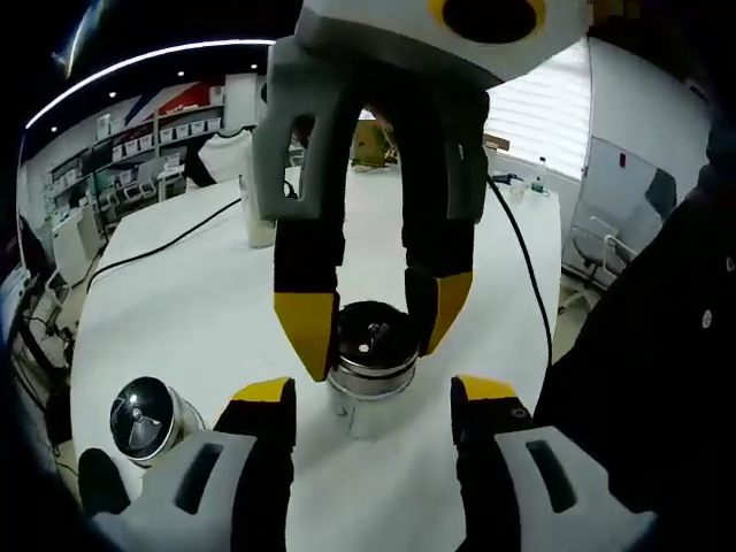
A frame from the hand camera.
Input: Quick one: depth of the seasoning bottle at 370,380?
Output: About 92mm.
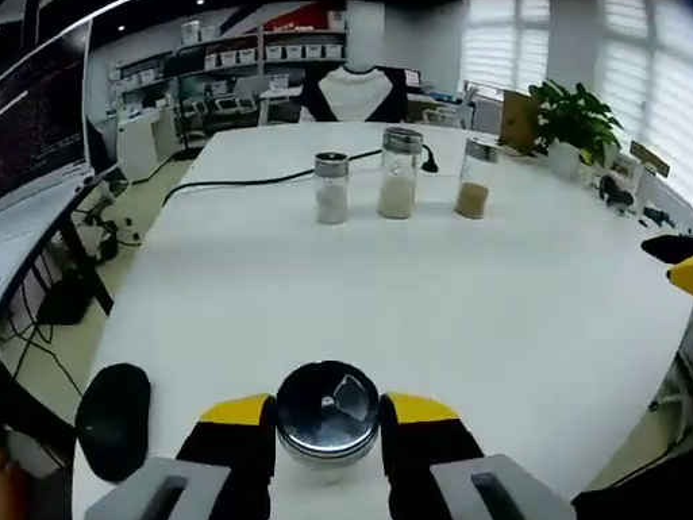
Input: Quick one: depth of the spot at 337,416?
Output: About 98mm.
